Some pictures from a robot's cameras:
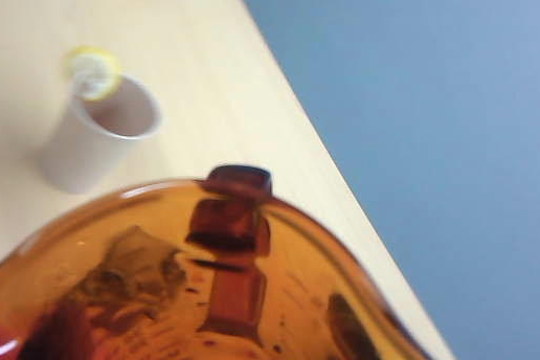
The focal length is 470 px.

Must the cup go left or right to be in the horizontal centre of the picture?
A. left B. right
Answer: B.
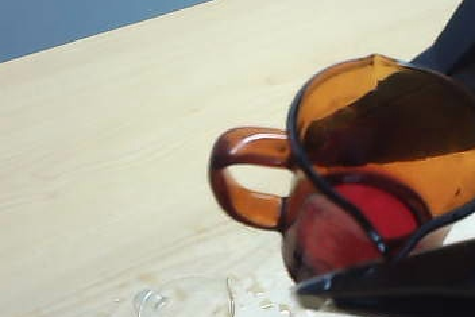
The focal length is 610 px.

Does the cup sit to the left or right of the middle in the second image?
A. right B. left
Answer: A.
